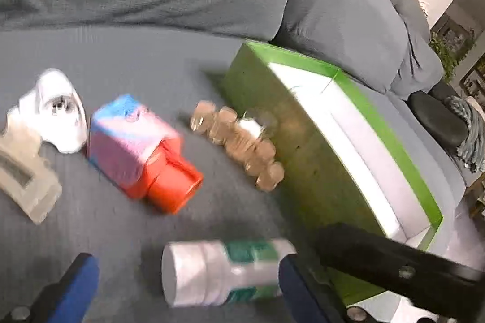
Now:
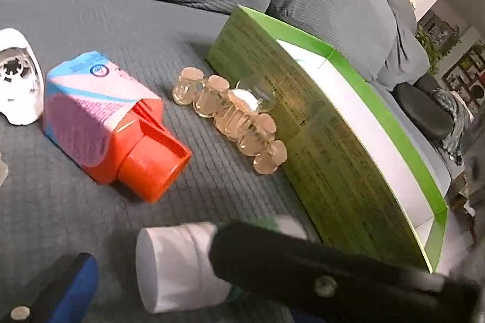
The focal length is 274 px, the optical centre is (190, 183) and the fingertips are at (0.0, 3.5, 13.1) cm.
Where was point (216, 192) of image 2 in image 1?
[224, 207]
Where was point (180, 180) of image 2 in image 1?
[195, 197]
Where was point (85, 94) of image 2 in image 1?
[123, 134]
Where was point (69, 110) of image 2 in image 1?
[110, 146]
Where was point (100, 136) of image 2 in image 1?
[135, 166]
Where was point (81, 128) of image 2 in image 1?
[120, 159]
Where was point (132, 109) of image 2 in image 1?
[159, 145]
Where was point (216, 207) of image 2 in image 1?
[224, 220]
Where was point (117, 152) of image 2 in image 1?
[147, 177]
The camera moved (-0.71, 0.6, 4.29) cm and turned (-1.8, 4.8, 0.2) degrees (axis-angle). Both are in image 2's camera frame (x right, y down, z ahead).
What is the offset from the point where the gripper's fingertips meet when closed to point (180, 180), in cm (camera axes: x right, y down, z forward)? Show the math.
In image 1: (195, 197)
Lens distortion: small
Without the rotation = (195, 197) rotated by (1.8, -4.8, -0.2) degrees = (172, 188)
Shift in x = 172 − 180 = -8 px, too small to triangulate
Estimated depth ≈ 16.5 cm
Right of the camera = (x − centre x) × depth / focal length = (180 − 190) × 16.5 / 274 = -0.6 cm
Down from the camera = (y − centre y) × depth / focal length = (180 − 183) × 16.5 / 274 = -0.2 cm
Offset = (right, down, depth) − fingertips = (-0.6, -0.2, 16.5) − (0.0, 3.5, 13.1) = (-0.6, -3.7, 3.4) cm
Would closing now pinch that exact spot? no
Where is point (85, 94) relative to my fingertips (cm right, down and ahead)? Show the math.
In image 1: (123, 134)
Lens distortion: too large to triangulate
Estimated depth ≈ 11.1 cm
Right of the camera ≈ -4.7 cm
Down from the camera ≈ -4.0 cm
Offset = (right, down, depth) − fingertips = (-4.7, -4.0, 11.1) − (0.0, 3.5, 13.1) = (-4.7, -7.5, -2.0) cm
Would closing now pinch that exact spot? no
